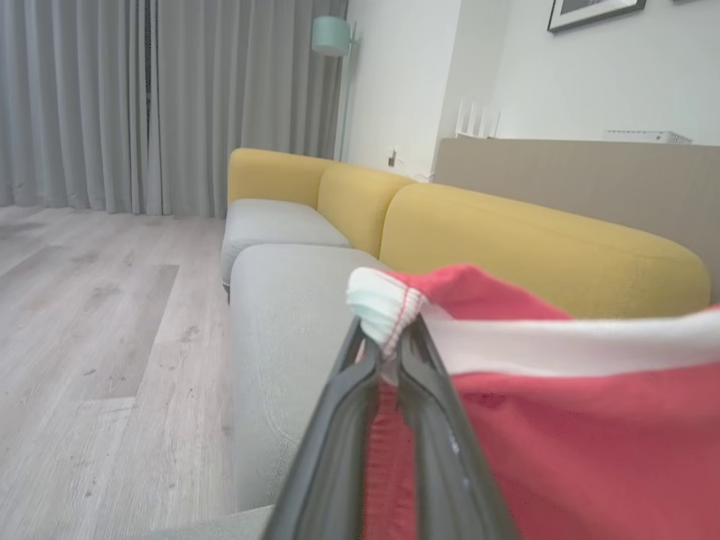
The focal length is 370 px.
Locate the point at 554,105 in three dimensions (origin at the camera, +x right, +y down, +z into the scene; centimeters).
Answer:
(80.0, -68.0, 146.9)

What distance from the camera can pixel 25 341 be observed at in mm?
1226

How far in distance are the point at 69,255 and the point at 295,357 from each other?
196.5 centimetres

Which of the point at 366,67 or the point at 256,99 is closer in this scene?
the point at 366,67

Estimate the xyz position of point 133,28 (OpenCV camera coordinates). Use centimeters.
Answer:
(-167.4, -179.5, 281.5)

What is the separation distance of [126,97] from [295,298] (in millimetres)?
2909

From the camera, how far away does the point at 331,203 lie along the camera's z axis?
2.340 m

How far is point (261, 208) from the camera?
7.145 ft

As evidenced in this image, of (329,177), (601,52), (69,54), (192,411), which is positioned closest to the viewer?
(192,411)

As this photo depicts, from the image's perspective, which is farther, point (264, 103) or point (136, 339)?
point (264, 103)

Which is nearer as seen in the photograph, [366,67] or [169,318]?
[169,318]

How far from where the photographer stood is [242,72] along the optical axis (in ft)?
10.297

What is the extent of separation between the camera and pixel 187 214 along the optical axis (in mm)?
3306

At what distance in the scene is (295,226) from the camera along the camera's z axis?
182.5cm

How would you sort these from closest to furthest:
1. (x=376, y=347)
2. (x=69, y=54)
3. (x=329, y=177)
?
(x=376, y=347), (x=329, y=177), (x=69, y=54)

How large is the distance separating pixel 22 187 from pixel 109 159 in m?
0.651

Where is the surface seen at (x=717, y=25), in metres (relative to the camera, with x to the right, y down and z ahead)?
(1.004, -0.694, 0.934)

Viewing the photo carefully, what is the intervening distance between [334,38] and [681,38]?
2319mm

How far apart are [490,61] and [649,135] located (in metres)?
1.061

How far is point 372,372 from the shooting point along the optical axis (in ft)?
0.251

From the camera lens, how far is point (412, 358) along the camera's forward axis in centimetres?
7.9

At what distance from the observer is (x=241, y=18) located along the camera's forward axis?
3.024 metres

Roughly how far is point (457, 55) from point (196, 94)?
2.280 metres
